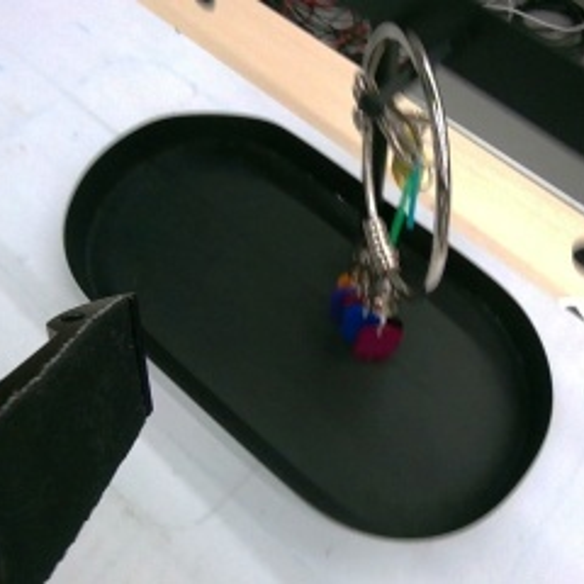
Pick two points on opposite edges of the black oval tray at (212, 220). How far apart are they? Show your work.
Actual size ≈ 29.8 cm
Opposite edges: (104, 154), (515, 483)
Size in the image = √((515 - 104)² + (483 - 154)²) = 526 px
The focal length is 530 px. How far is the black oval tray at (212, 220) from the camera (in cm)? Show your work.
Distance from the camera = focal length × actual size / size in the image = 530 × 29.8 / 526 = 30.0 cm
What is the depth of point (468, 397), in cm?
29.1
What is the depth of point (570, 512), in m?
0.271
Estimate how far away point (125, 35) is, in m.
0.398
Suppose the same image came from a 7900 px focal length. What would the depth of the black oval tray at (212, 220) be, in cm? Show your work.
Distance from the camera = focal length × actual size / size in the image = 7900 × 29.8 / 526 = 447.6 cm
